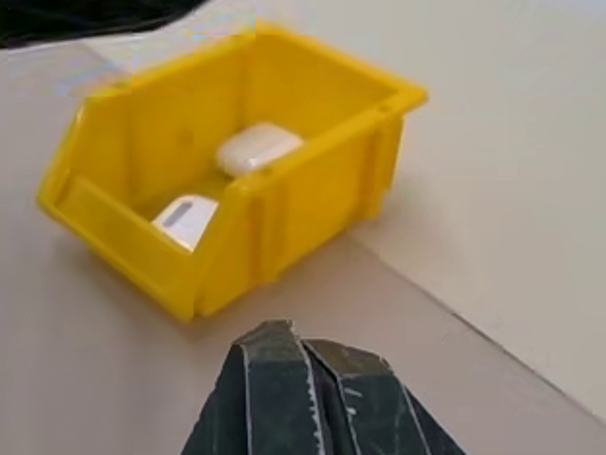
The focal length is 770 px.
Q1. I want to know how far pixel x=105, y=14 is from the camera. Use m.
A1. About 0.260 metres from the camera.

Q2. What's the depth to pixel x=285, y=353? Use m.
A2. Roughly 0.077 metres.

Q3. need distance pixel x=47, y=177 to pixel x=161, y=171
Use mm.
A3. I get 65 millimetres.

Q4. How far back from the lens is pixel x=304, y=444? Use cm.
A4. Estimated at 6.5 centimetres.

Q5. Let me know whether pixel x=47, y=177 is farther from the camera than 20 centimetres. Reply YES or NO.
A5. YES

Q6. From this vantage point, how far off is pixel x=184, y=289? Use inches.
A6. I'd estimate 13.2 inches.

